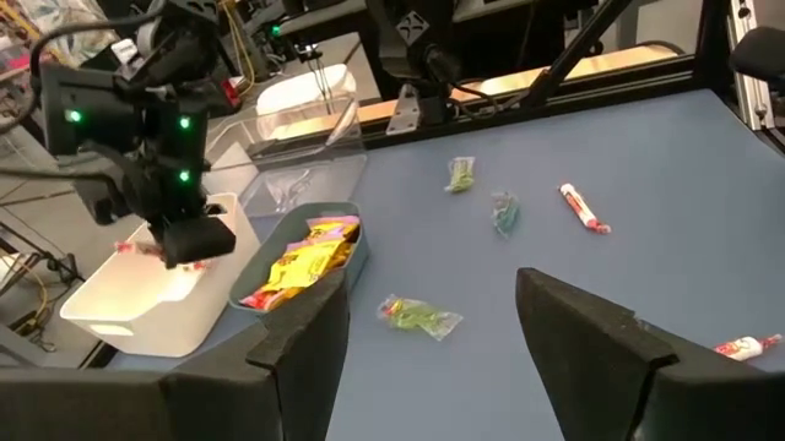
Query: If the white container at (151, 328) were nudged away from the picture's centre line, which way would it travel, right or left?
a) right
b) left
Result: b
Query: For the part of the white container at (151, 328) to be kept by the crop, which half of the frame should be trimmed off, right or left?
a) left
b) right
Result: b
